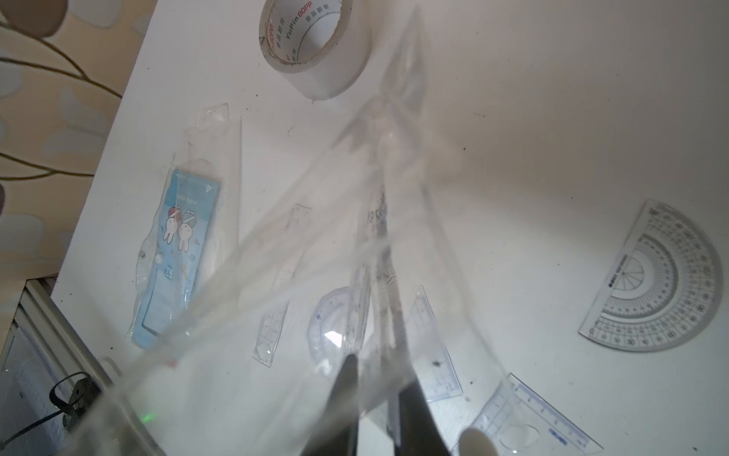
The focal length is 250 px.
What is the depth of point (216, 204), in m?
0.303
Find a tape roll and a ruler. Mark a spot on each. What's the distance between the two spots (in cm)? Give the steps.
Tape roll: at (312, 34), depth ≈ 27.1 cm
Ruler: at (272, 322), depth ≈ 26.8 cm
Difference across the image ≈ 28.7 cm
Depth difference = 27.1 - 26.8 = 0.3 cm
Straight-line distance = √(difference across the image² + depth difference²) = √(28.7² + 0.3²) = 28.7 cm
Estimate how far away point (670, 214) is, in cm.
16.9
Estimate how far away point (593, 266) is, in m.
0.181
